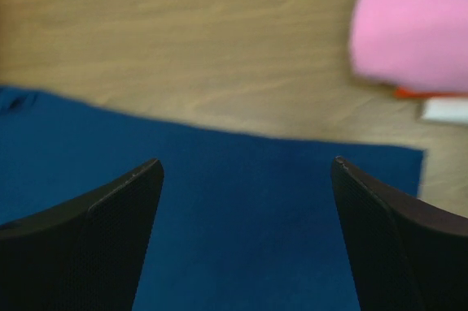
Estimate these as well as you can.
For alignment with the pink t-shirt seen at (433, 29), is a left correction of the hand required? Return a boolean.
False
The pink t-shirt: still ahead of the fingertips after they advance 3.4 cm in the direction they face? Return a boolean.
True
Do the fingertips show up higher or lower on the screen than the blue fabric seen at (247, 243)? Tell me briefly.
In the picture, the fingertips appear higher than the blue fabric seen at (247, 243).
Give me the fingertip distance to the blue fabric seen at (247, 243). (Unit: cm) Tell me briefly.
My estimate: 14.4 cm.
